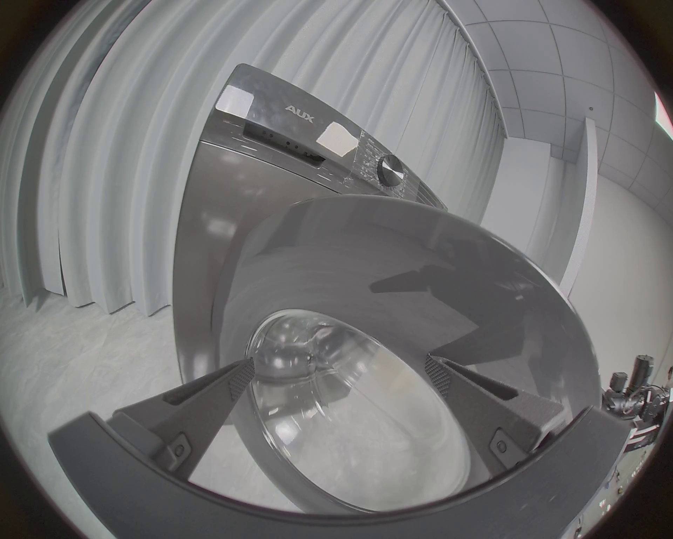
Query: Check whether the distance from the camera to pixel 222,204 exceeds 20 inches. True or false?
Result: false
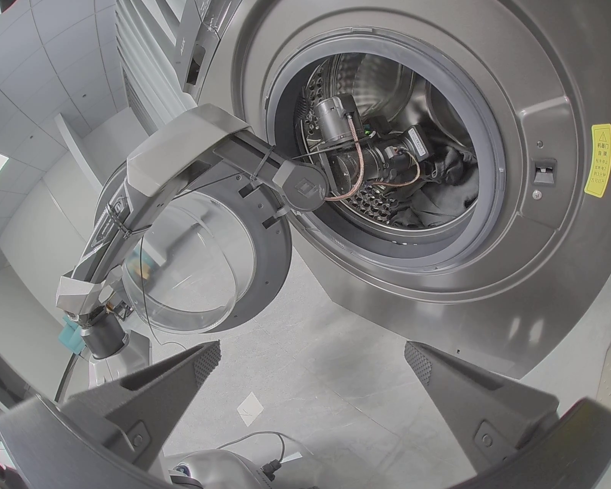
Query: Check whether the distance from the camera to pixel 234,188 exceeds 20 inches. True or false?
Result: false
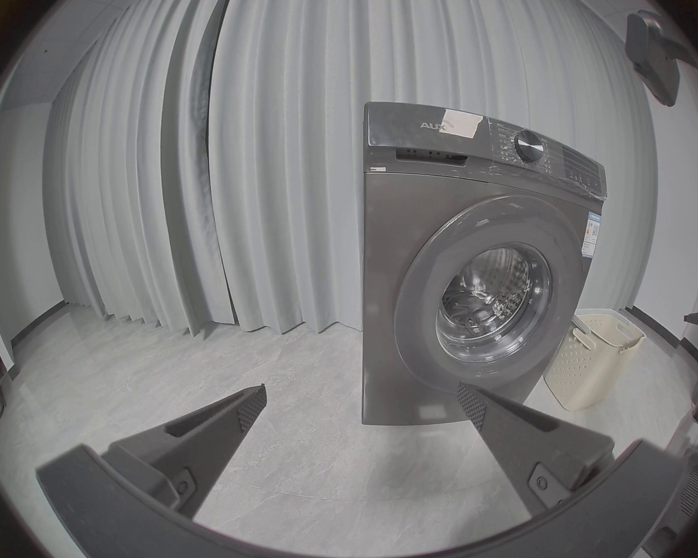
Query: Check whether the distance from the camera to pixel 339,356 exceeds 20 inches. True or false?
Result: true
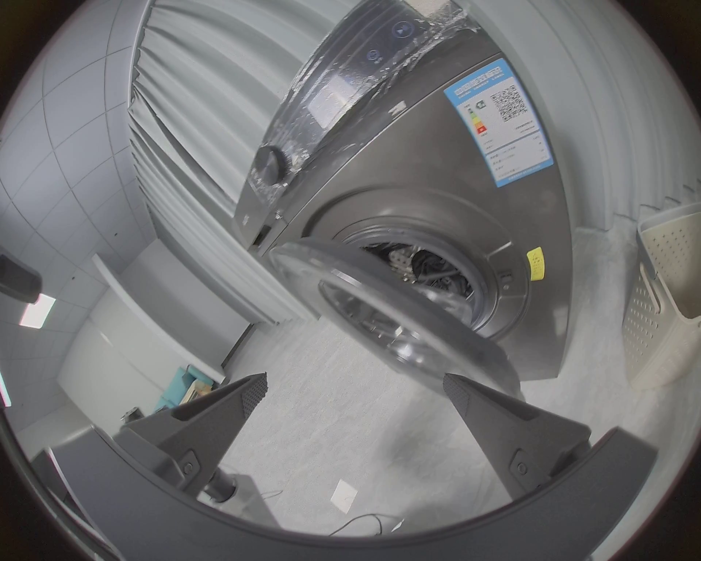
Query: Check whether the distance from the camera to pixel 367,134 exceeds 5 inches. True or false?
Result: true
